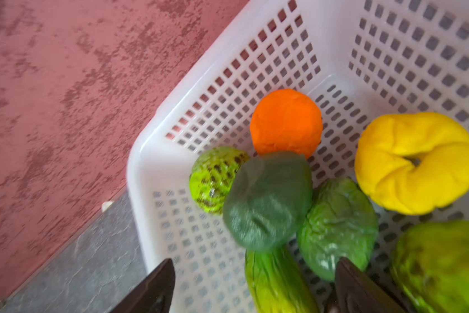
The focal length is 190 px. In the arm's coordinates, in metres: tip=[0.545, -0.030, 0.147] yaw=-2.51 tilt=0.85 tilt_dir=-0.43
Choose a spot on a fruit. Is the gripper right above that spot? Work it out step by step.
Fruit: pixel (215, 168)
Spot straight below the gripper: (283, 251)
Error right in the image ≈ -0.063 m
Error up in the image ≈ 0.065 m
Image right, in the arm's axes = (cos(yaw), sin(yaw)) = (cos(-2.51), sin(-2.51)) = (-0.807, -0.590)
Image up, in the arm's axes = (-sin(yaw), cos(yaw)) = (0.590, -0.807)
Move = error right × image right + error up × image up = -0.063 × (-0.807, -0.590) + 0.065 × (0.590, -0.807) = (0.089, -0.015) m
Goal = tip + move = (0.545, -0.030) + (0.089, -0.015) = (0.634, -0.045) m
Distance to move = √(0.089² + (-0.015)²) = 0.090 m
Lined up (within 0.02 m)? 0.090 ≥ 0.02, so no
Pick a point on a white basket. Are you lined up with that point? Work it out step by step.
White basket: pixel (375, 57)
Spot straight below the gripper: (283, 251)
Error right in the image ≈ 0.079 m
Error up in the image ≈ 0.144 m
Image right, in the arm's axes = (cos(yaw), sin(yaw)) = (cos(-2.51), sin(-2.51)) = (-0.807, -0.590)
Image up, in the arm's axes = (-sin(yaw), cos(yaw)) = (0.590, -0.807)
Move = error right × image right + error up × image up = 0.079 × (-0.807, -0.590) + 0.144 × (0.590, -0.807) = (0.021, -0.163) m
Goal = tip + move = (0.545, -0.030) + (0.021, -0.163) = (0.566, -0.193) m
Distance to move = √(0.021² + (-0.163)²) = 0.164 m
Lined up (within 0.02 m)? 0.164 ≥ 0.02, so no
